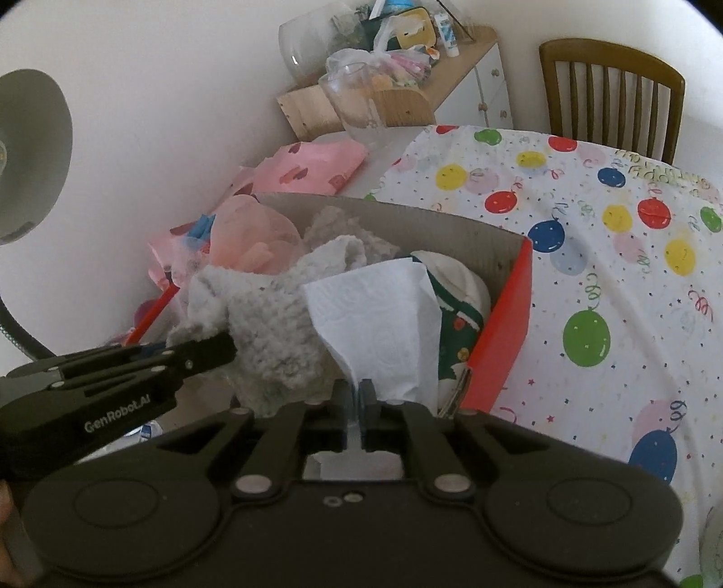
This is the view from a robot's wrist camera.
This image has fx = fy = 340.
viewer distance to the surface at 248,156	61.8 cm
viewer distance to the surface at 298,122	63.1 cm
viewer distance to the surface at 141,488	5.0 cm
